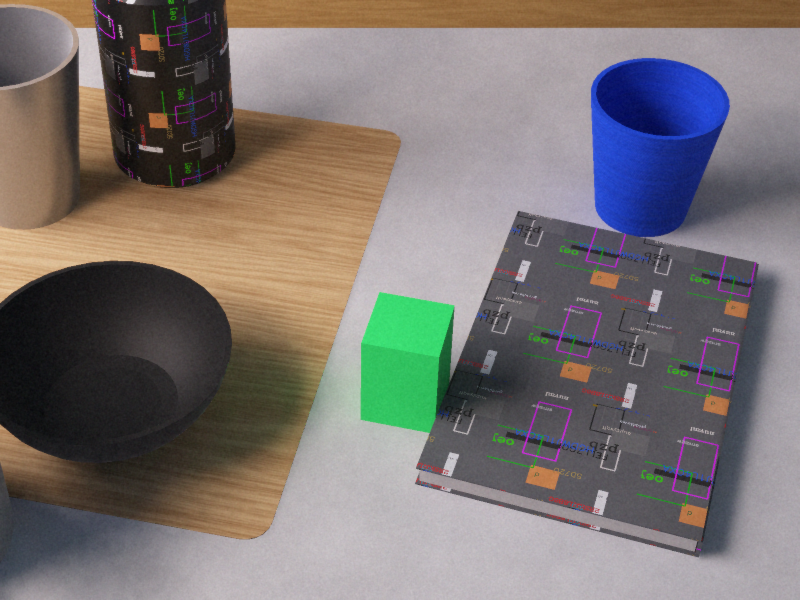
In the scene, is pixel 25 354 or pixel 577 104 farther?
pixel 577 104

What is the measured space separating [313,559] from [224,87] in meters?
0.298

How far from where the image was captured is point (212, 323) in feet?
2.414

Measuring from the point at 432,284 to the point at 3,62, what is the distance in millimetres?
275

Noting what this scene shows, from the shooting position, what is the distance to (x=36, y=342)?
74.5cm

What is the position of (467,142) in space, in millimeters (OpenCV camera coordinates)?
(42, -98, 908)

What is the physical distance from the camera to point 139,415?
0.732 metres

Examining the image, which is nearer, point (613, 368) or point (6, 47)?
point (613, 368)

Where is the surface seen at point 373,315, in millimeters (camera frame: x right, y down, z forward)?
(-13, 8, 715)

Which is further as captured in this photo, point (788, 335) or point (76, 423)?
point (788, 335)

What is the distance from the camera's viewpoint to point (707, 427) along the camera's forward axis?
72.4cm

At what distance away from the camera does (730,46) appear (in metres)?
0.992

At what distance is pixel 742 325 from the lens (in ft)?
2.551

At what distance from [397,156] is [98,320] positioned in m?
0.228

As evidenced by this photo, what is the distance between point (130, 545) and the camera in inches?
26.75

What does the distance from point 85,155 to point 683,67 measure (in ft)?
1.178

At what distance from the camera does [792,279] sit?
2.702 feet
